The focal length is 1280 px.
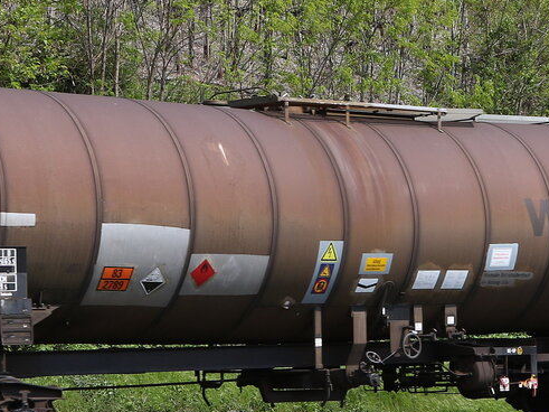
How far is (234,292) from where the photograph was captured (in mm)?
15178

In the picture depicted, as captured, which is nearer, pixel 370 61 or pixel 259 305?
pixel 259 305

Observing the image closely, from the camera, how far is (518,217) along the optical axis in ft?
57.5

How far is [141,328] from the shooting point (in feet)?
48.9

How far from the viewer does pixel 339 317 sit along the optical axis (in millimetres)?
16477

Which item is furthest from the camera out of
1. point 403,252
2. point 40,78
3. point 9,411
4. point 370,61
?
point 370,61

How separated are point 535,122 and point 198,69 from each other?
16669 mm

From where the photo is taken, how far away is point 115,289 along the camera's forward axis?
14251 millimetres

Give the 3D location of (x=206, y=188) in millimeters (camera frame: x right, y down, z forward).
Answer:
(-788, -200, 14739)

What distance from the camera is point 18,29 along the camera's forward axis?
2379 centimetres

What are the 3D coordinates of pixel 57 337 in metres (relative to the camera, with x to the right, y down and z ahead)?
(-2.47, 1.50, 14.45)

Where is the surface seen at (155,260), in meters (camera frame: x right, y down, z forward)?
(-1.34, 0.61, 14.36)

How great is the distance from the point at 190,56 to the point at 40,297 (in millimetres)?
17942

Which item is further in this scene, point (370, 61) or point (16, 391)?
point (370, 61)

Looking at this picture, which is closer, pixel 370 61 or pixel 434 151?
pixel 434 151

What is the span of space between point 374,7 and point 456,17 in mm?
4574

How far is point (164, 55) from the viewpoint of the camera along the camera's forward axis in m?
31.1

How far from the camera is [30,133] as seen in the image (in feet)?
45.0

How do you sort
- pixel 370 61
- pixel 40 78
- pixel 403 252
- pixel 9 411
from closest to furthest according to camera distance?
pixel 9 411
pixel 403 252
pixel 40 78
pixel 370 61

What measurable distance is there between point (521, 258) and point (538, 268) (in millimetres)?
401

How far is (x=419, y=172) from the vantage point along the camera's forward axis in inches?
661

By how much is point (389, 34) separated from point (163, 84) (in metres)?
6.25

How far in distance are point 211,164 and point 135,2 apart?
54.0 feet
